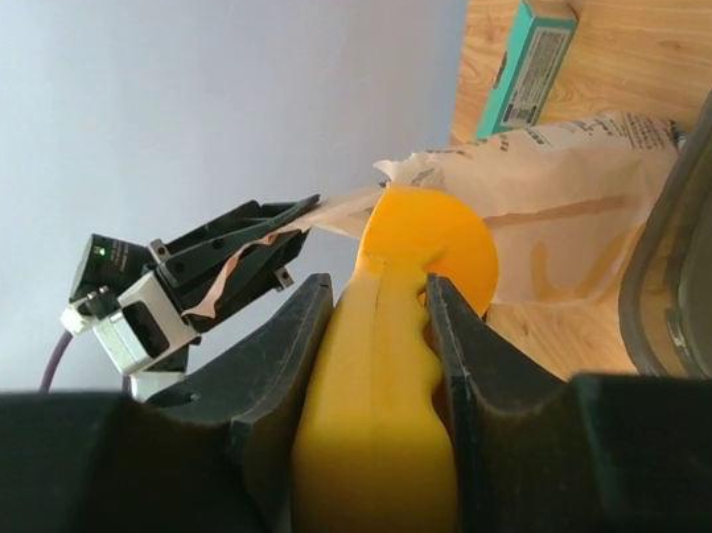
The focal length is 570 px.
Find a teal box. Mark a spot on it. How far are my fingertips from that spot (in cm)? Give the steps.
Where the fingertips would meet: pixel (353, 282), depth: about 14.9 cm
Teal box: pixel (543, 31), depth: about 55.6 cm
Forward = object depth - fingertip depth = 55.6 - 14.9 = 40.7 cm
Right of the fingertips: about 17.1 cm
Down from the fingertips: about -19.8 cm
Total distance = sqrt(forward^2 + right^2 + down^2) = sqrt(40.7^2 + 17.1^2 + (-19.8)^2) = 48.4 cm
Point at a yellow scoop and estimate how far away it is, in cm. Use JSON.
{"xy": [371, 450], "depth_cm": 7.7}
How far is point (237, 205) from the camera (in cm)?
94.5
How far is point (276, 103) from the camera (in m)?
0.901
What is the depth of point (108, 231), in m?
0.927
